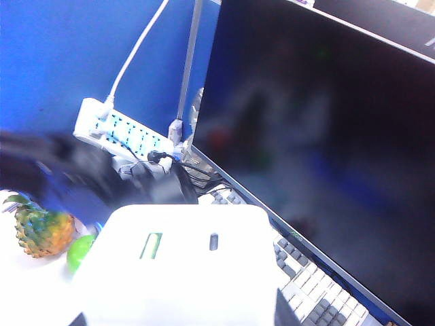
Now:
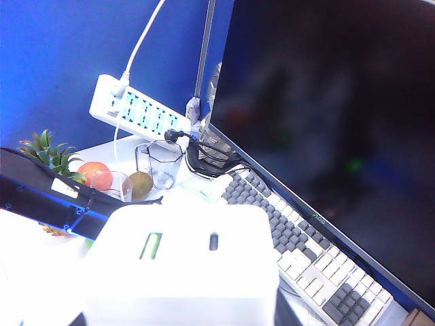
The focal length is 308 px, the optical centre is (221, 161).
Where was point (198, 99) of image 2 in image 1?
[180, 121]
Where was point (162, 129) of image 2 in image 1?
[145, 150]
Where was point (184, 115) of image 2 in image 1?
[167, 136]
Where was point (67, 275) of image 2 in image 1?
[48, 298]
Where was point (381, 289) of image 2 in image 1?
[357, 304]
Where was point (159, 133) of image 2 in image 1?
[142, 154]
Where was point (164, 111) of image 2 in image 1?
[147, 133]
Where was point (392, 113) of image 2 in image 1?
[359, 137]
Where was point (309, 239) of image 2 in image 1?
[288, 256]
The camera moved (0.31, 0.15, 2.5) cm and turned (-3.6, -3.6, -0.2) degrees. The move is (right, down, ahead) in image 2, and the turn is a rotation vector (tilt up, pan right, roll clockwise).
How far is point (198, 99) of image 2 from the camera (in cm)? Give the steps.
Same point in image 1: (180, 121)
Lens distortion: small
Without the rotation = (180, 121) rotated by (3.6, 3.6, 0.2) degrees = (199, 101)
Parallax in y = 101 - 99 = 2 px, too small to triangulate
Depth ≈ 95.3 cm
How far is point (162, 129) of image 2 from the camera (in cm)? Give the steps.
Same point in image 1: (145, 150)
Lens distortion: small
Without the rotation = (145, 150) rotated by (3.6, 3.6, 0.2) degrees = (165, 131)
Parallax in x = 165 - 162 = 3 px, too small to triangulate
Depth ≈ 79.6 cm
